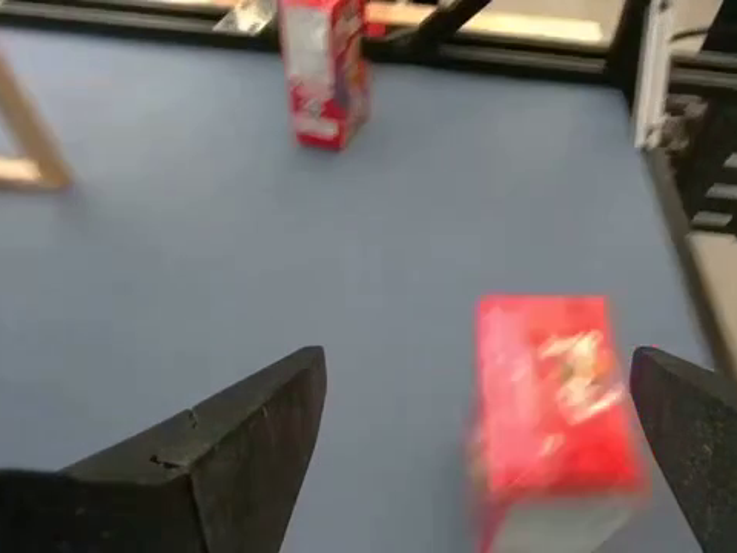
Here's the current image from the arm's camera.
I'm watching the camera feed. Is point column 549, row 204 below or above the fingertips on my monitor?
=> above
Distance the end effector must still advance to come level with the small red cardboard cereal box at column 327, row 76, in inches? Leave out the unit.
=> 12.3
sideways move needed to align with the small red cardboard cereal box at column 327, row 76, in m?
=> 0.094 to the left
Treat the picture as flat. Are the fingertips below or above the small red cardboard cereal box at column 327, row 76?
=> below
